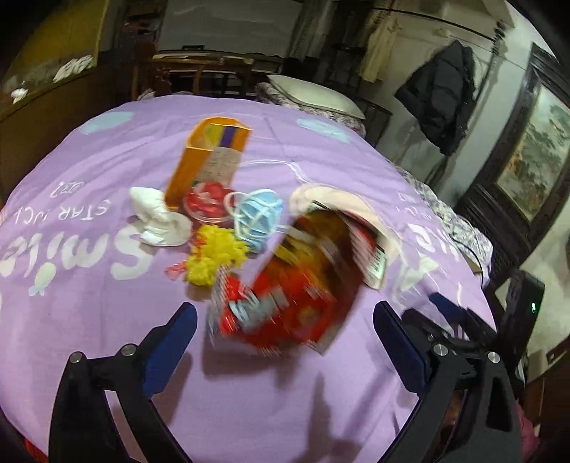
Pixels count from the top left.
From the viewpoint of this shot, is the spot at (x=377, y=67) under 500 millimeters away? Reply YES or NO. NO
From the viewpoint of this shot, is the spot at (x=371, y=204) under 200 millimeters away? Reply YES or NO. NO
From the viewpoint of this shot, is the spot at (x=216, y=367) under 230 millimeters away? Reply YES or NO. YES
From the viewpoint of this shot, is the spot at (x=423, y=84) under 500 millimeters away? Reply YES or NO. NO
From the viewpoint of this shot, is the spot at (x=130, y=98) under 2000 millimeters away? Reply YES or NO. YES
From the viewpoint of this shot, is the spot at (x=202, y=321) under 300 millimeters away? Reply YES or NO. YES
